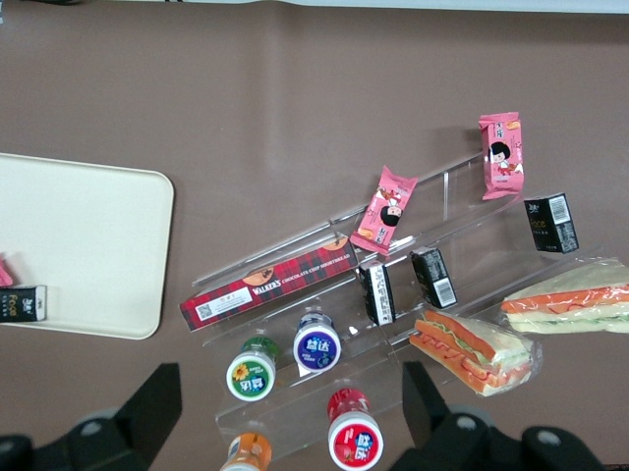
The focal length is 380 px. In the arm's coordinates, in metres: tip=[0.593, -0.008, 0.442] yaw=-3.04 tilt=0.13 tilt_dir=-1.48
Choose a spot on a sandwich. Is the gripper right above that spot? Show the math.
Sandwich: pixel (572, 308)
Going straight down, the gripper lands at: (312, 276)
Error right in the image ~ 0.280 m
Error up in the image ~ -0.033 m
Image right, in the arm's axes = (cos(yaw), sin(yaw)) = (cos(-3.04), sin(-3.04)) = (-0.995, -0.101)
Image up, in the arm's axes = (-sin(yaw), cos(yaw)) = (0.101, -0.995)
Move = error right * image right + error up * image up = 0.280 * (-0.995, -0.101) + (-0.033) * (0.101, -0.995) = (-0.282, 0.005) m
Goal = tip + move = (0.593, -0.008) + (-0.282, 0.005) = (0.311, -0.003) m
Length of the move = sqrt((-0.282)**2 + 0.005**2) = 0.282 m
Lined up (within 0.02 m)? 0.282 >= 0.02, so no
